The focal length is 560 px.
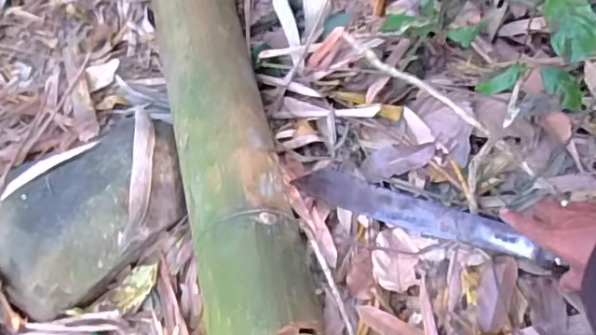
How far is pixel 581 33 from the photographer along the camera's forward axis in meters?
0.409

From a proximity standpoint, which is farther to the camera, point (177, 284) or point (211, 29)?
point (211, 29)

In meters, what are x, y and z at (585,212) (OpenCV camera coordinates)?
(0.264, 0.041, 0.531)

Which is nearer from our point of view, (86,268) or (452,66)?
(86,268)

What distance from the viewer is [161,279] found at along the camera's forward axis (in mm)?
717

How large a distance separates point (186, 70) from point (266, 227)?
0.846ft

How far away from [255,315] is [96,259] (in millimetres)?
233

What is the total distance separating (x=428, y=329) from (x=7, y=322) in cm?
52.6

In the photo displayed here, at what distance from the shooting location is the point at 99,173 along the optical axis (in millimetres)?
732

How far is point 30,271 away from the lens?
0.689 m

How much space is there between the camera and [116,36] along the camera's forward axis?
101.3 centimetres

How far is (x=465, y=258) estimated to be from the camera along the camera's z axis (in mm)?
654

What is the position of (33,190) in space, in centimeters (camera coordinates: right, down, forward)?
(-35.0, 3.1, 73.8)

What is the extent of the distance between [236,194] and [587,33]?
0.391 meters

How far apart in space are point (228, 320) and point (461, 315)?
0.259 m

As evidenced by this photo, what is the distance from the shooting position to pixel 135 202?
70.3 cm

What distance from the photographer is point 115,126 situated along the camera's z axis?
33.22 inches

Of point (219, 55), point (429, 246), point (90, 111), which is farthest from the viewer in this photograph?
point (90, 111)

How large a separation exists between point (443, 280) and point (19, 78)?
2.641 ft

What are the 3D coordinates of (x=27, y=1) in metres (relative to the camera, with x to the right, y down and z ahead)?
(-0.582, -0.356, 1.181)

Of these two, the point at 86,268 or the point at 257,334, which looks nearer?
the point at 257,334

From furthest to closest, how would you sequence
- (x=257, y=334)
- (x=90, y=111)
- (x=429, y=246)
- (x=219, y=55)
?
(x=90, y=111)
(x=219, y=55)
(x=429, y=246)
(x=257, y=334)

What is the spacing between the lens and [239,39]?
813mm
